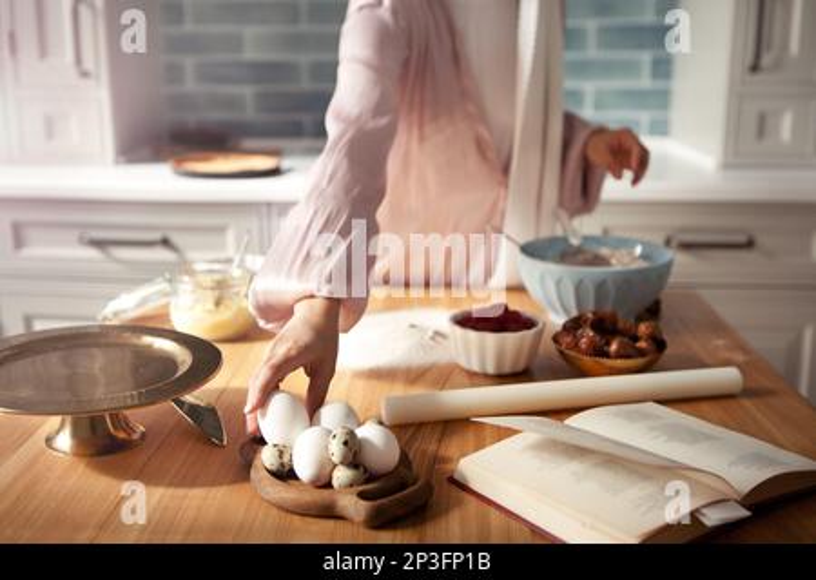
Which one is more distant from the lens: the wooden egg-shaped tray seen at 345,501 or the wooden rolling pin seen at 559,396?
The wooden rolling pin.
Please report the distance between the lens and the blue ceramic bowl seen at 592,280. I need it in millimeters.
2036 millimeters.
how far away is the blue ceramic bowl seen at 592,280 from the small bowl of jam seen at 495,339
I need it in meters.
0.242 meters.
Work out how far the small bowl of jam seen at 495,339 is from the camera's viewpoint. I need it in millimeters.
1859 millimeters.
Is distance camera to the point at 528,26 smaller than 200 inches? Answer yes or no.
Yes.
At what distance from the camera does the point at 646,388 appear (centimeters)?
178.2 centimeters.
